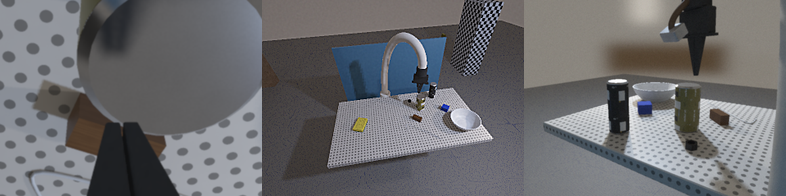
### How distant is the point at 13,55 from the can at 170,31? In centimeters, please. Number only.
16.5

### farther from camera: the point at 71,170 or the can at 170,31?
point at 71,170

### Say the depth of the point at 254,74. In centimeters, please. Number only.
13.5

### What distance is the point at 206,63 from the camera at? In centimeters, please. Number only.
13.1

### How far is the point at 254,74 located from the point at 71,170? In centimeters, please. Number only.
22.3

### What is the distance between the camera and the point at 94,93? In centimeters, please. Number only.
13.5

